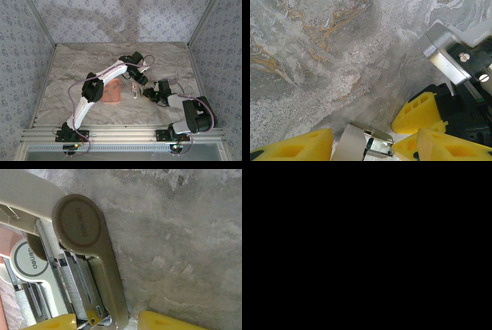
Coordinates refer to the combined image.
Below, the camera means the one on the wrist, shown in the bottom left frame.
the stapler seen at <104, 272> forward offset from the gripper tips along the tool axis	0.01 m
Vertical direction from the gripper's centerline to the stapler seen at <104, 272> in wrist view	up
